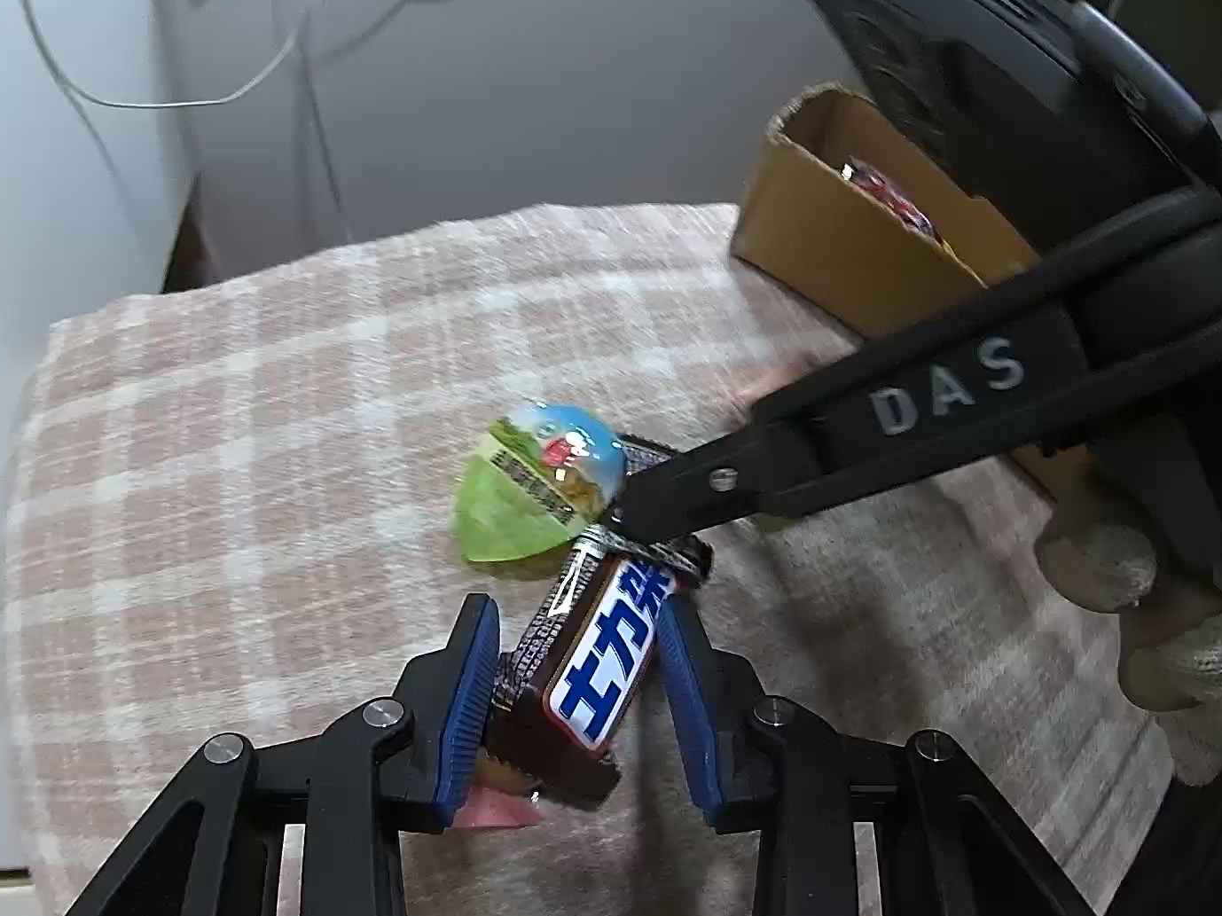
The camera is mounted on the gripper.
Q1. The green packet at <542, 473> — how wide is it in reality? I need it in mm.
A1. 49 mm

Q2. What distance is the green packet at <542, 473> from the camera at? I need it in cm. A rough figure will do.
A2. 14 cm

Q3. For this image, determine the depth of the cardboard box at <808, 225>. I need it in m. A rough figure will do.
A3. 0.19 m

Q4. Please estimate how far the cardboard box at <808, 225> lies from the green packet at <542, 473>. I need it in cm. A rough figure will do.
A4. 15 cm

